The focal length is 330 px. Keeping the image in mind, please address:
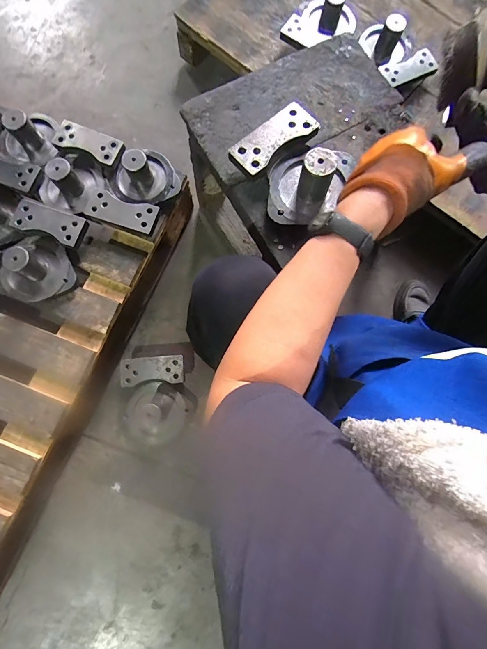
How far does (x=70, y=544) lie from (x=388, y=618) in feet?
2.81

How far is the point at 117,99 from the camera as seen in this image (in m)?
1.01

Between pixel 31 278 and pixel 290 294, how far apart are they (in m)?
0.62

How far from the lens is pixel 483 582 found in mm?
101

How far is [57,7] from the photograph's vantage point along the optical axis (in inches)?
41.67

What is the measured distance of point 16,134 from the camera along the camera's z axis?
701mm

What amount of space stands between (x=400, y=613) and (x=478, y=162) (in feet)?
1.13

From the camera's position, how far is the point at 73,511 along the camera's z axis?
0.73m

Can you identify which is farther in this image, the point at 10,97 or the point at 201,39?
the point at 10,97

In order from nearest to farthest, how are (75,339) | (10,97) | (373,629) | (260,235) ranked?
(373,629) < (260,235) < (75,339) < (10,97)

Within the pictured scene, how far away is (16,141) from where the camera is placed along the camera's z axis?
0.74m

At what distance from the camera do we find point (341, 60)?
0.61 meters

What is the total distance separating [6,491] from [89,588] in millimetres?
299

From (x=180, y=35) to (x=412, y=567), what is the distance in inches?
48.37

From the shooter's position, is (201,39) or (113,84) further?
(113,84)

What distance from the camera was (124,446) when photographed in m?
0.78

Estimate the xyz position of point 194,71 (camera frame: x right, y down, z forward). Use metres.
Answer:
(-0.150, -0.780, 1.008)

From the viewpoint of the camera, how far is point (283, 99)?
1.949 ft

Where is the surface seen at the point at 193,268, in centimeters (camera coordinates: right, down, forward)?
(-12.8, -14.3, 83.6)

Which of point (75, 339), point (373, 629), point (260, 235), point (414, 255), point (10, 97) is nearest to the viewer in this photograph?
point (373, 629)

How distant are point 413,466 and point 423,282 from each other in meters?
0.77

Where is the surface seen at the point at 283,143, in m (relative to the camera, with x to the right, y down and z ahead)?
(0.066, -0.294, 0.531)
